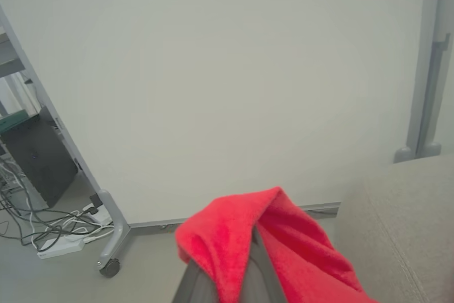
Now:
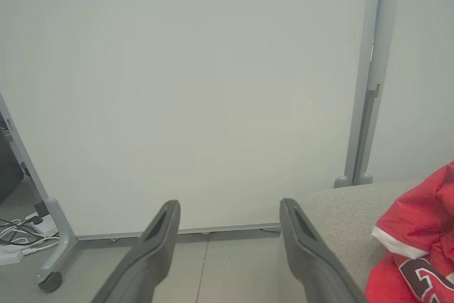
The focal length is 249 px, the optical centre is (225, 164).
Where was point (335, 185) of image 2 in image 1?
[395, 159]
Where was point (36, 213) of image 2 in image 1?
[92, 204]
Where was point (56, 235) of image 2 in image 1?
[111, 224]
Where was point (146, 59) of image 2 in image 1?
[178, 42]
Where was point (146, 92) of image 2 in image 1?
[181, 77]
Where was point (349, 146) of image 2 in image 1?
[410, 113]
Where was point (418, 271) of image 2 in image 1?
out of view
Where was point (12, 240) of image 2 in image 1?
[73, 230]
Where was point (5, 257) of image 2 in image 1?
[69, 246]
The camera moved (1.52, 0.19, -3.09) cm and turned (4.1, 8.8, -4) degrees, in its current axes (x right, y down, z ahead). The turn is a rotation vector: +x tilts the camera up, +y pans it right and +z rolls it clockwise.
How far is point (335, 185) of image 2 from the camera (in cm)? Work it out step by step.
Match in image 1: (395, 159)
Lens distortion: small
With the camera's turn undone = (395, 159) rotated by (-4.1, -8.8, 4) degrees = (344, 186)
Parallax in x = 344 - 335 = 9 px, too small to triangulate
Depth by eye: about 76.0 cm
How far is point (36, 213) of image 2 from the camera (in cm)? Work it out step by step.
Match in image 1: (92, 204)
Lens distortion: small
With the camera's turn undone = (92, 204) rotated by (-4.1, -8.8, 4) degrees = (32, 216)
Parallax in x = 32 - 36 = -4 px, too small to triangulate
Depth by eye: about 110.9 cm
